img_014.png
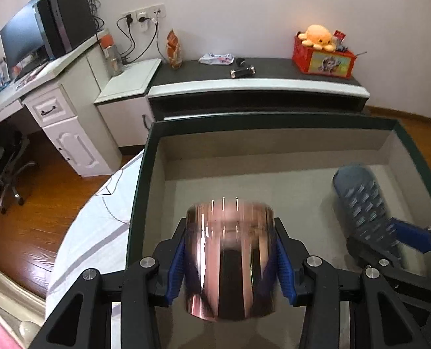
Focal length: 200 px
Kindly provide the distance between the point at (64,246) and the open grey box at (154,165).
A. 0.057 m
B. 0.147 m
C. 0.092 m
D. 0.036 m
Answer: B.
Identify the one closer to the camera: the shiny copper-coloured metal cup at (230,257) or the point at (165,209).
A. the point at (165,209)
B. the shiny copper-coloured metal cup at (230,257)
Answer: B.
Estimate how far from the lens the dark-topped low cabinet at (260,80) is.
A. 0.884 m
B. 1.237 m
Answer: A.
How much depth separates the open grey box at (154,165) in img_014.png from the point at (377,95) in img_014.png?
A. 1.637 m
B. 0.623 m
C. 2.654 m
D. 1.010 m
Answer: D.
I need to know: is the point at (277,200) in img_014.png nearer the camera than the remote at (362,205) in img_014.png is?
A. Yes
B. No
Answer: B.
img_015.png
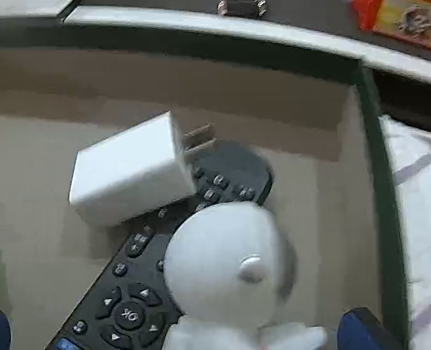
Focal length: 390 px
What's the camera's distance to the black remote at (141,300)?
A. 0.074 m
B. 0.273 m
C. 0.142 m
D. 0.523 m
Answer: C.
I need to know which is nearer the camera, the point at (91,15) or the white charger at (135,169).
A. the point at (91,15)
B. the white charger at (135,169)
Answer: B.
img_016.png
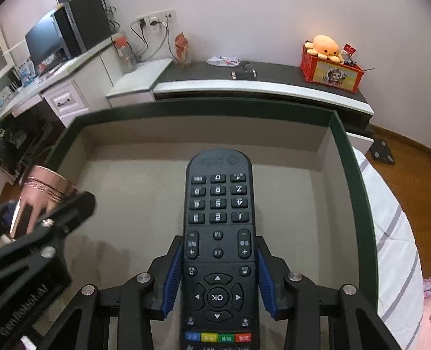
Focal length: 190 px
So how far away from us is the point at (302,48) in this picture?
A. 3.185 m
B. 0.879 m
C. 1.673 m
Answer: B.
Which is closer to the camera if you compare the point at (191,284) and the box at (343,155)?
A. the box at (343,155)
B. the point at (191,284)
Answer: B.
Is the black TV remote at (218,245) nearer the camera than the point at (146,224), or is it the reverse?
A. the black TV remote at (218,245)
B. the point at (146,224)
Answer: A.
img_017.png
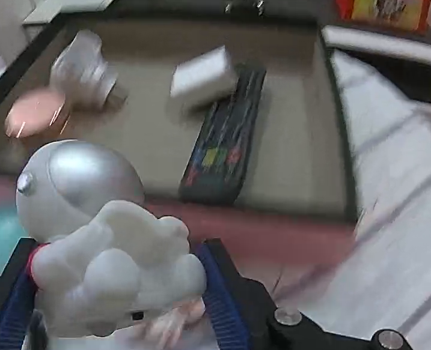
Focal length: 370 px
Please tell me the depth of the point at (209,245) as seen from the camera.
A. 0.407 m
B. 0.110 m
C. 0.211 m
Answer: B.
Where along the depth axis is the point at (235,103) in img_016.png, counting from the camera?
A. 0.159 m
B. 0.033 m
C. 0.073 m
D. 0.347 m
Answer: A.
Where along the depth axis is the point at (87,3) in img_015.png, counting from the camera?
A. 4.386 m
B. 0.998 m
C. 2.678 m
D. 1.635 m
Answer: B.
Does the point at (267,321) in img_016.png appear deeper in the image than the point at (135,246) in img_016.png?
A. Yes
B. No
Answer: B.
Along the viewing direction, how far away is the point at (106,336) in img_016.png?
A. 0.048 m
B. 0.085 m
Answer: A.
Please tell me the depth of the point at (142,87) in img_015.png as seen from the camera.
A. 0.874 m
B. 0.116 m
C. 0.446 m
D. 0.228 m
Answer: D.
